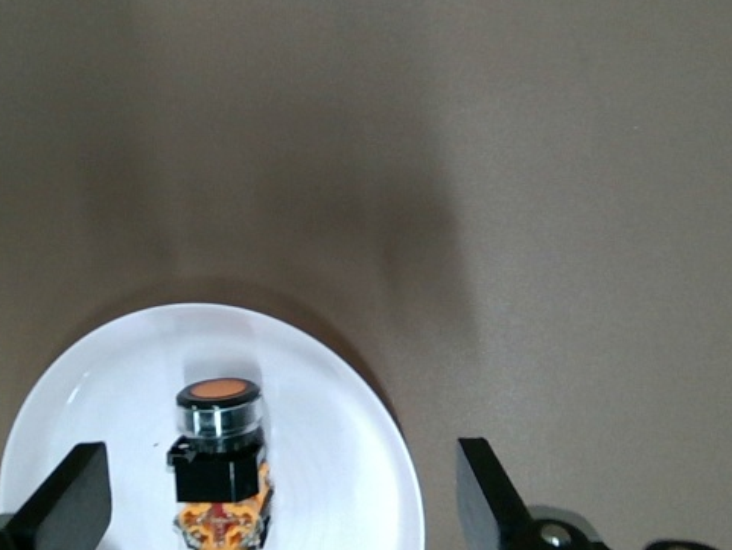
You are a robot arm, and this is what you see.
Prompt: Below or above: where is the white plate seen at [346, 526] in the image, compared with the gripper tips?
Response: In the image, the white plate seen at [346, 526] is below the gripper tips.

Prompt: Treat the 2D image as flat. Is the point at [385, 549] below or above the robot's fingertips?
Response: The point at [385, 549] appears below the robot's fingertips in the 2D image.

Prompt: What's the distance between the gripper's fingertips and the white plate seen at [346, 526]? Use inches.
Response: The gap is 4.4 inches.

